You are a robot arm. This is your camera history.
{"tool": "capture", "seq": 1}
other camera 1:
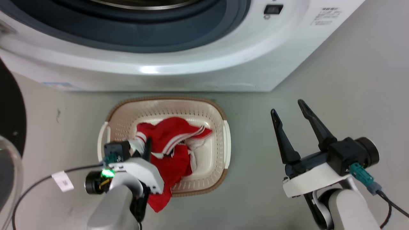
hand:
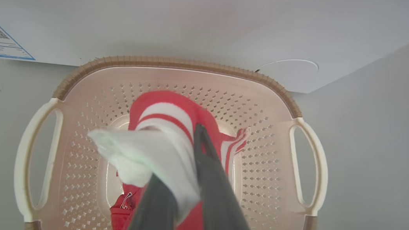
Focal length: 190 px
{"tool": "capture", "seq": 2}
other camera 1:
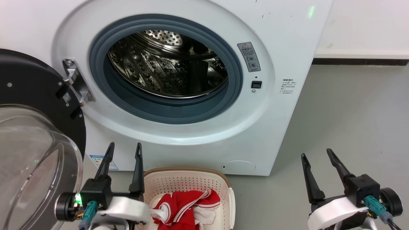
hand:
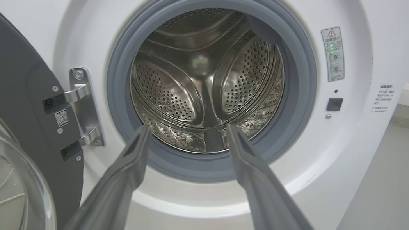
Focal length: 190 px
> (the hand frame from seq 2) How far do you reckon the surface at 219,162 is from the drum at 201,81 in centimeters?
35.6 centimeters.
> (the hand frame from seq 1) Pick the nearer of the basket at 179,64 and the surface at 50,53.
The basket at 179,64.
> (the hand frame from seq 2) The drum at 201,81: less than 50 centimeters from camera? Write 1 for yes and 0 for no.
0
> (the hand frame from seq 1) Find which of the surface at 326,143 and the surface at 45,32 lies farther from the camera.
The surface at 326,143.
